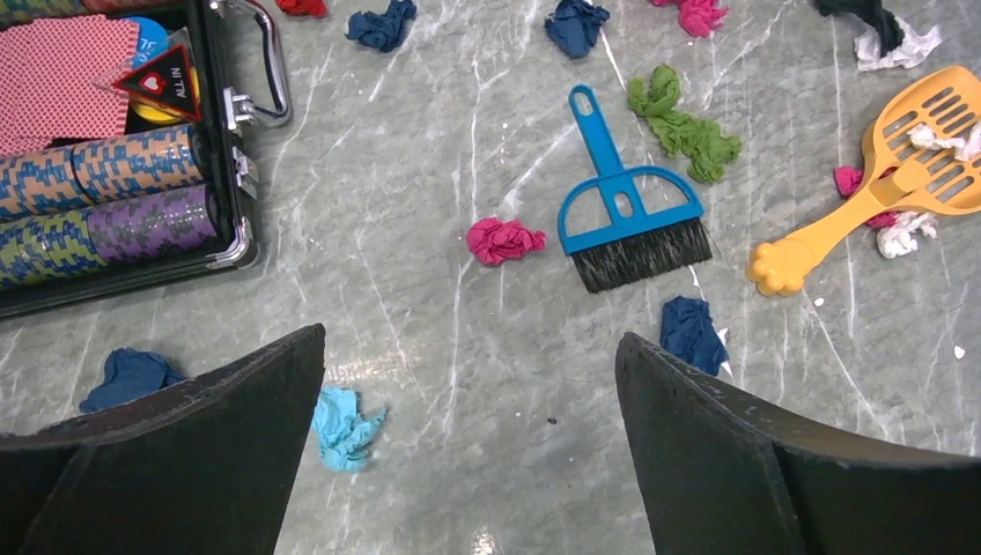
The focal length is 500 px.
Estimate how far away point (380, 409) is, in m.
0.320
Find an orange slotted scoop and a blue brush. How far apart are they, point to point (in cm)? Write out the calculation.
Orange slotted scoop: pixel (949, 195), depth ≈ 38.6 cm
Blue brush: pixel (648, 243), depth ≈ 35.5 cm
Gap across the image ≈ 25.0 cm
Depth gap = 38.6 - 35.5 = 3.1 cm
Distance = sqrt(gap across the image^2 + depth gap^2) = sqrt(25.0^2 + 3.1^2) = 25.2 cm
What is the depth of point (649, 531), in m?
0.110
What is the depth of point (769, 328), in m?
0.351
